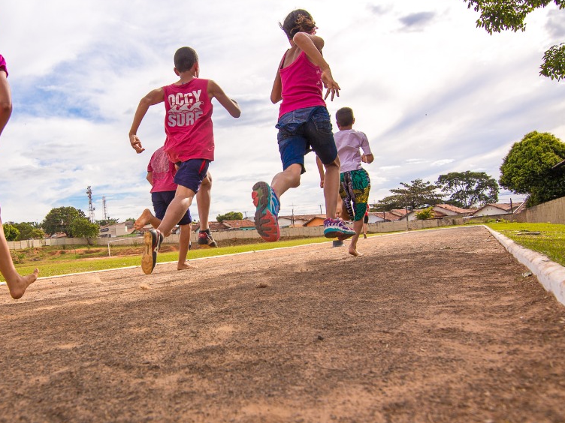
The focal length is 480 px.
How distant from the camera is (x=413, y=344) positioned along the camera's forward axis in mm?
2020

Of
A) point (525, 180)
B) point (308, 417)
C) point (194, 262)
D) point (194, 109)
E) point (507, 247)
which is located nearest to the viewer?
point (308, 417)

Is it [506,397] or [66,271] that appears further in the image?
[66,271]

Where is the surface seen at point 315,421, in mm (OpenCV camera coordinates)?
(78, 569, 1380)

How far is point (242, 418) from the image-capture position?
54.8 inches

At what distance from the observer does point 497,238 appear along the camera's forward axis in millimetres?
8132

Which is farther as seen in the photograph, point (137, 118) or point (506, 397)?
point (137, 118)

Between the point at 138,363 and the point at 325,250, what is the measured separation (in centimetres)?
695

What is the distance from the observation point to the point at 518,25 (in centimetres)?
899

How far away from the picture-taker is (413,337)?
6.97ft

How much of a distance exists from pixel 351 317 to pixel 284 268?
286 centimetres

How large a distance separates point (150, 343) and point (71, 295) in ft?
8.01

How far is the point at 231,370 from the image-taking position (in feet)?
5.79

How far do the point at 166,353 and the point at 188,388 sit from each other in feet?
1.35

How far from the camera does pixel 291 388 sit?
1603mm

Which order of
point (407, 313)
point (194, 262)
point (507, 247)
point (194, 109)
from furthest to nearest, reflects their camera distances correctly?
point (194, 262) → point (507, 247) → point (194, 109) → point (407, 313)

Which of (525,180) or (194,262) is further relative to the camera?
(525,180)

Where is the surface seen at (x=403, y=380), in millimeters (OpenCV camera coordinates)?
(371, 534, 1647)

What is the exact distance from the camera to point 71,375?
5.67 ft

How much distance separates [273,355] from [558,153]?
50207mm

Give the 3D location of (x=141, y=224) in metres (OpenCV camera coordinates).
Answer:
(-1.60, 0.15, 5.22)

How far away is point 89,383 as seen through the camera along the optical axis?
5.40 feet

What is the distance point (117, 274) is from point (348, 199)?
3354 mm
